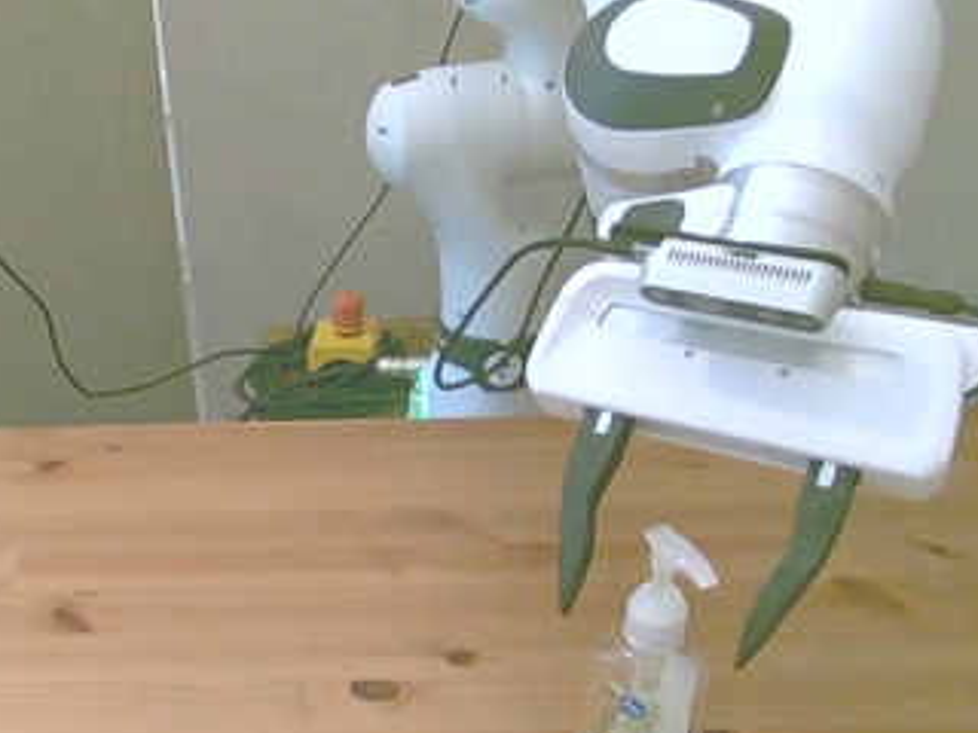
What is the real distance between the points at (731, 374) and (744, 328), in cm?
2.5
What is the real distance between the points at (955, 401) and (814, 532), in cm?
8.0
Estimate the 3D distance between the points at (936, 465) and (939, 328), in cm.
6.4
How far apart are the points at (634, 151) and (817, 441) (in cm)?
17.5
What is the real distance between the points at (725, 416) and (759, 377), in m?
0.024
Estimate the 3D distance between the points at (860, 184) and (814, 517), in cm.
15.5
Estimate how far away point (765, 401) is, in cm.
54.9
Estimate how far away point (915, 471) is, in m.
0.515
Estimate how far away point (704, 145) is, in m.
0.587
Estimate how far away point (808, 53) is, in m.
0.566
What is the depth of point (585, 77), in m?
0.597
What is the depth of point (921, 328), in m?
0.530
